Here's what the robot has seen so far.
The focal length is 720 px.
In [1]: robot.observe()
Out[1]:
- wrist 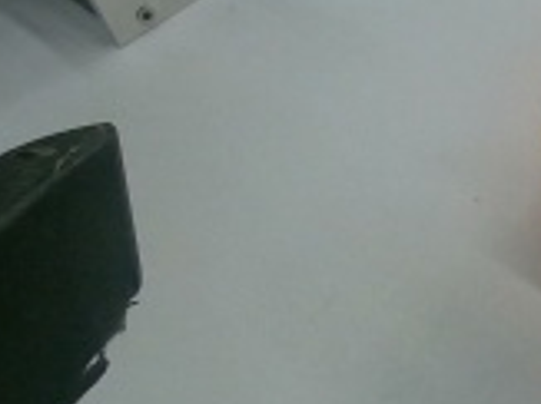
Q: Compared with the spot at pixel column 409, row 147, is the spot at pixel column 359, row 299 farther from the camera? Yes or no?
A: No
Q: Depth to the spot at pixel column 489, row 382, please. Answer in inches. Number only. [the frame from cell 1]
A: 6.8
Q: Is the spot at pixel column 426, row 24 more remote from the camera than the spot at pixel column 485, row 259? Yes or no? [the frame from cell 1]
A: Yes
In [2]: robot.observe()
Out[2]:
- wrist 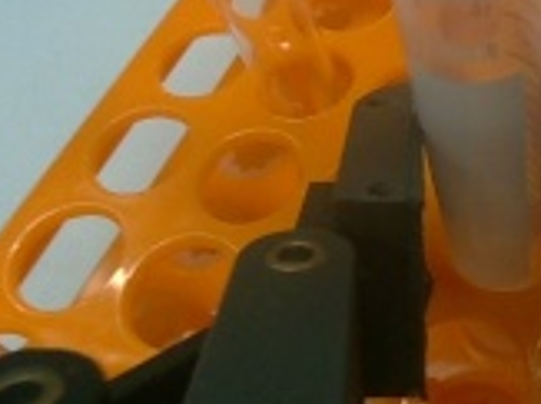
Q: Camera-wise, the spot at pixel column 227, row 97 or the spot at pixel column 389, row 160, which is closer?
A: spot at pixel column 389, row 160
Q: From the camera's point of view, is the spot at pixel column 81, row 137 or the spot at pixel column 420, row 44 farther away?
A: spot at pixel column 81, row 137
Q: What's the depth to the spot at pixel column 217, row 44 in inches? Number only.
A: 6.1
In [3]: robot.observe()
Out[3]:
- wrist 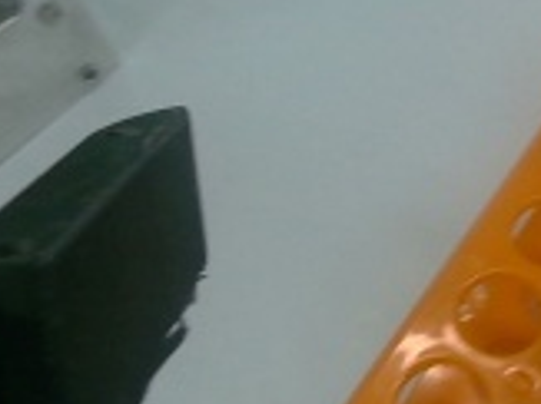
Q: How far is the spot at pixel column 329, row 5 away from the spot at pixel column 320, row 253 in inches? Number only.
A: 5.0
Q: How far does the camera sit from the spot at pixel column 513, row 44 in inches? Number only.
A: 10.1
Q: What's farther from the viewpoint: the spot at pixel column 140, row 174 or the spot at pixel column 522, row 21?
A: spot at pixel column 522, row 21
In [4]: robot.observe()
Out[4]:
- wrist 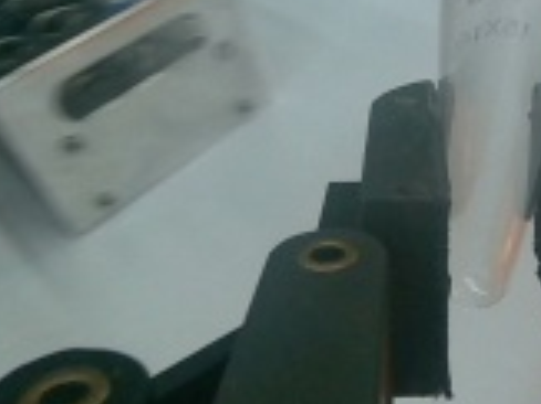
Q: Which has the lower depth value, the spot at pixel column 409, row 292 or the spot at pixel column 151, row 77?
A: spot at pixel column 409, row 292
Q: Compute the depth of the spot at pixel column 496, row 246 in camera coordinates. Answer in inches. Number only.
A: 3.8
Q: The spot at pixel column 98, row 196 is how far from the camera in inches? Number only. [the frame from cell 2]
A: 5.3
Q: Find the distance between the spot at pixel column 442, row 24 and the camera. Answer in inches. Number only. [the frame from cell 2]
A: 2.6
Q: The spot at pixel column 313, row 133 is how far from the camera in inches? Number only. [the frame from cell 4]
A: 12.4
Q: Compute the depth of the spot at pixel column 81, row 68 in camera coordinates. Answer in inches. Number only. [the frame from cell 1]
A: 12.7
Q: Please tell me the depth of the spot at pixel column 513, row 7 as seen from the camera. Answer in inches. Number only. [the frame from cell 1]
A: 10.4
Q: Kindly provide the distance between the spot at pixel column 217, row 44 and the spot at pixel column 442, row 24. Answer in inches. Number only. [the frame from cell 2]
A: 3.7
